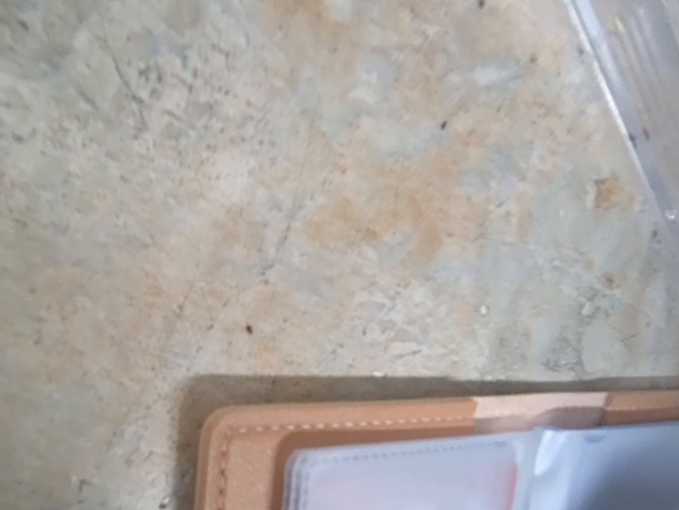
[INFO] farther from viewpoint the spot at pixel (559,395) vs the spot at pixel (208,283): the spot at pixel (559,395)
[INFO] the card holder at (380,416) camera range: 105 mm
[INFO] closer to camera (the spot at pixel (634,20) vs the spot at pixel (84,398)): the spot at pixel (84,398)
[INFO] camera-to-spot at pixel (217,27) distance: 88 mm
